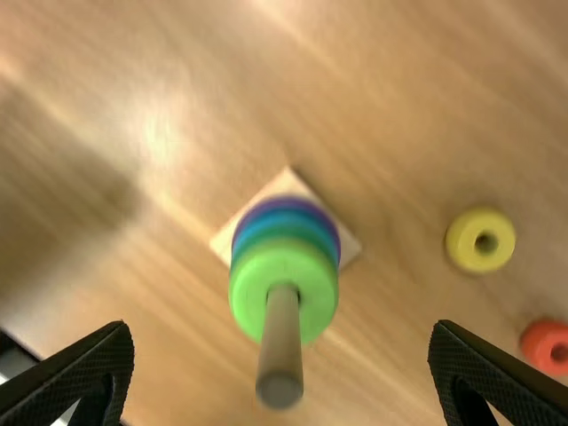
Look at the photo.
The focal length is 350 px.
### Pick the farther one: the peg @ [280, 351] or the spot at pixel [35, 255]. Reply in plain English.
The spot at pixel [35, 255] is farther.

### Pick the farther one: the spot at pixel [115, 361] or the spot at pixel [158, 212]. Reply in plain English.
The spot at pixel [158, 212] is farther.

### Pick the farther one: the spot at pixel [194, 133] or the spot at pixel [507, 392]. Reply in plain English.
The spot at pixel [194, 133] is farther.

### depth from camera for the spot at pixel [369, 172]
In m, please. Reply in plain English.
Somewhere near 0.269 m.

